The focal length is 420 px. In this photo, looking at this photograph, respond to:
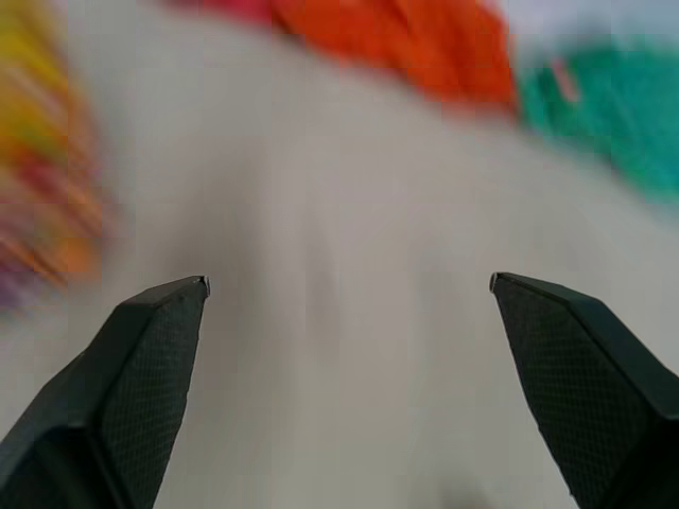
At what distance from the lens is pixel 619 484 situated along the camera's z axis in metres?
0.061

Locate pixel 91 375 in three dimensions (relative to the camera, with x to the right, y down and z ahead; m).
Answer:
(-0.035, 0.018, 0.060)

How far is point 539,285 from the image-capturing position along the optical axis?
8.7cm

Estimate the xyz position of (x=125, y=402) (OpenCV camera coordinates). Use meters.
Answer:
(-0.031, 0.022, 0.062)

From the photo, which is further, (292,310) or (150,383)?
(292,310)

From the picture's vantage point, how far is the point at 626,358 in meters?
0.063

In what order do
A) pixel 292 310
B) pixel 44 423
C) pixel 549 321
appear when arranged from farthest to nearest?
pixel 292 310
pixel 549 321
pixel 44 423

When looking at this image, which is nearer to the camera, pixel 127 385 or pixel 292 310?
pixel 127 385

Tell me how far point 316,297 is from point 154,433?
0.529ft

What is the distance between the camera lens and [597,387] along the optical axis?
65mm

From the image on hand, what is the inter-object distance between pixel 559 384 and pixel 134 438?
0.073m

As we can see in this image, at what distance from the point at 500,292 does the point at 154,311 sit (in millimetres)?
77

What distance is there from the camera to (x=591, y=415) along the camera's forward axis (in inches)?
2.61

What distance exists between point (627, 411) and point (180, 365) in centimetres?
7.7

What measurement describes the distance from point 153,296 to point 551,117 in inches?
16.60

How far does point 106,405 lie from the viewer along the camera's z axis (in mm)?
57

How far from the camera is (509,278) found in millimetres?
98

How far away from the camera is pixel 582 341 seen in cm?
6.8

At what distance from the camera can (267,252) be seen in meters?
0.249

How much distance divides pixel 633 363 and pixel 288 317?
0.563 feet

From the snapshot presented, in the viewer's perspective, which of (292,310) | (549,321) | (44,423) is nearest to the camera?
(44,423)

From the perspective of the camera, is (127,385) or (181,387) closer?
(127,385)

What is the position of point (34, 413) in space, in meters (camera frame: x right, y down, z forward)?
(-0.041, 0.022, 0.057)
